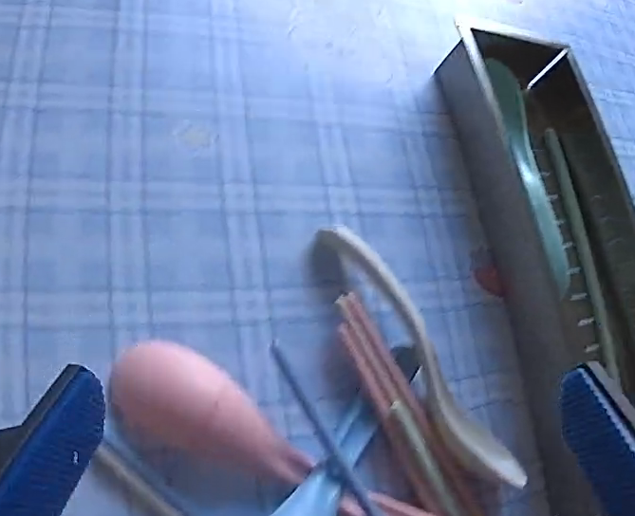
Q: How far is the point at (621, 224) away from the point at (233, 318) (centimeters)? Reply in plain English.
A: The real-world distance between the point at (621, 224) and the point at (233, 318) is approximately 22.9 centimeters.
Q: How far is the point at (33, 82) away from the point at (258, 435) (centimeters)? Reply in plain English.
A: The real-world distance between the point at (33, 82) and the point at (258, 435) is approximately 18.6 centimeters.
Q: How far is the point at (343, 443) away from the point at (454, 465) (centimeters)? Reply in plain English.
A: The real-world distance between the point at (343, 443) and the point at (454, 465) is approximately 5.1 centimeters.
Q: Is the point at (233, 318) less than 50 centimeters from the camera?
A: Yes.
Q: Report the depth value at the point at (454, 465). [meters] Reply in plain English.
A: Seen from the camera, the point at (454, 465) lies at a depth of 0.238 meters.
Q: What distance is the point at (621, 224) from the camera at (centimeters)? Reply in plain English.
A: The estimated depth of the point at (621, 224) from the camera is 31.2 centimeters.
